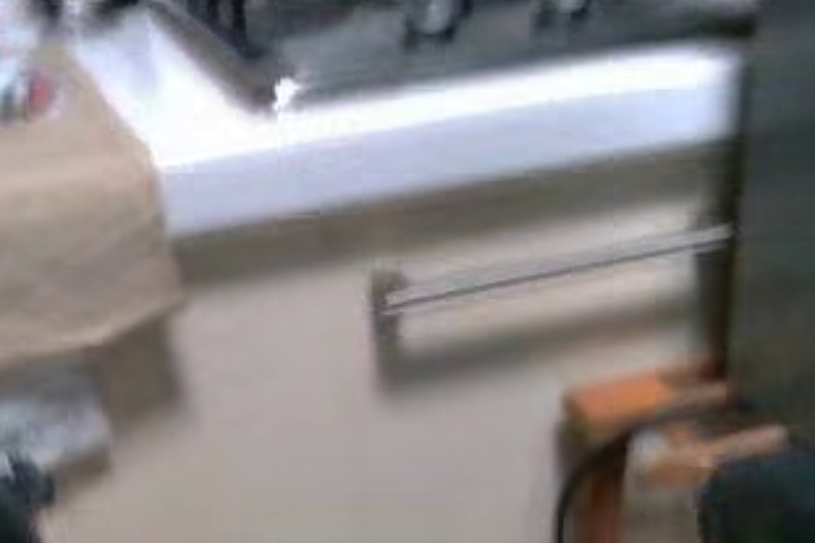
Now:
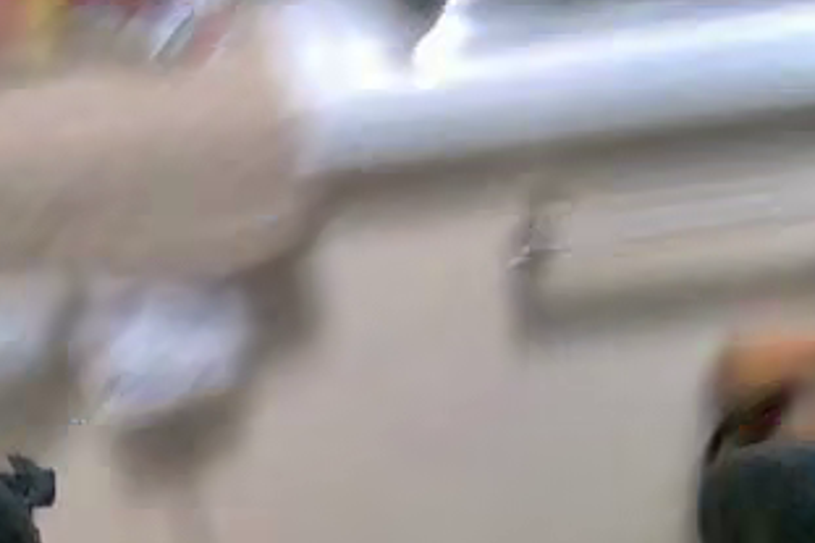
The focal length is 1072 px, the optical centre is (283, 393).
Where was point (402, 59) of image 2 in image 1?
[246, 111]
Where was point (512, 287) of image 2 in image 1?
[363, 343]
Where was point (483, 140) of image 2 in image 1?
[341, 195]
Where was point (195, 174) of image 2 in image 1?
[55, 241]
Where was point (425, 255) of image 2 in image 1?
[287, 309]
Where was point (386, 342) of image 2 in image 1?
[250, 397]
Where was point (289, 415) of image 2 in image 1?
[154, 478]
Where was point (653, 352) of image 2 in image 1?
[504, 390]
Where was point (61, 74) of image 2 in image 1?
out of view
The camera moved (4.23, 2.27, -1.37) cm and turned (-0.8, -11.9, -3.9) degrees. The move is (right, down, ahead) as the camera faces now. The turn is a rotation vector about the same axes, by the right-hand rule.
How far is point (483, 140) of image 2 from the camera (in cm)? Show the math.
Same point in image 1: (341, 195)
Lens distortion: small
With the camera's turn undone = (341, 195) rotated by (0.8, 11.9, 3.9) degrees = (585, 185)
Disparity in x = 585 - 483 = 102 px
Pixels from centre = 585 - 283 = 302 px
Depth = (focal length * move right - pixels from centre * move ahead) / disparity = (1072 * 4.23 - 302 * (-1.37)) / 102 = (4534.56 - (-413.74)) / 102 = 4948.3 / 102 = 48.5 cm
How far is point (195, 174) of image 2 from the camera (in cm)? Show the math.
Same point in image 1: (55, 241)
Lens distortion: small
With the camera's turn undone = (55, 241) rotated by (0.8, 11.9, 3.9) degrees = (292, 222)
Disparity in x = 292 - 195 = 97 px
Pixels from centre = 292 - 283 = 9 px
Depth = (focal length * move right - pixels from centre * move ahead) / disparity = (1072 * 4.23 - 9 * (-1.37)) / 97 = (4534.56 - (-12.33)) / 97 = 4546.89 / 97 = 46.9 cm
